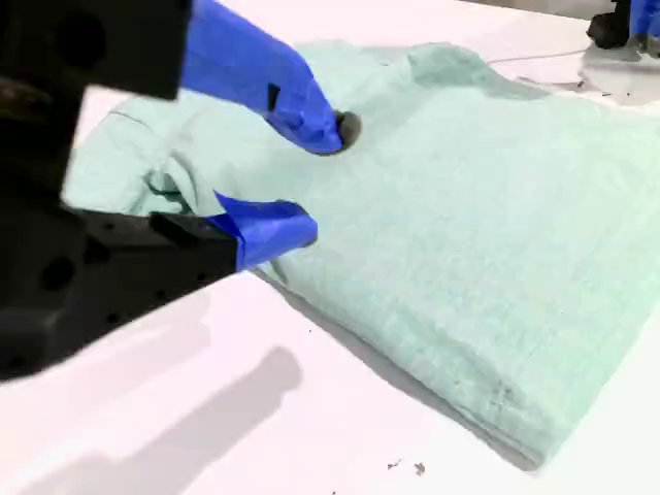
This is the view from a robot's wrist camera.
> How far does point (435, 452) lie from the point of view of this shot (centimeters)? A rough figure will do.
14
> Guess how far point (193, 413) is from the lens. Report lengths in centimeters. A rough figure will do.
14
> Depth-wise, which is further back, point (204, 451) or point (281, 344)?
point (281, 344)
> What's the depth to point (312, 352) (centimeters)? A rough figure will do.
16
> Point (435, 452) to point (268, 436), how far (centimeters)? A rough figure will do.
5
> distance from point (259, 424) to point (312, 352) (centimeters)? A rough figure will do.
3
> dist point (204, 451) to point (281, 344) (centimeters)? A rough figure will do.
4
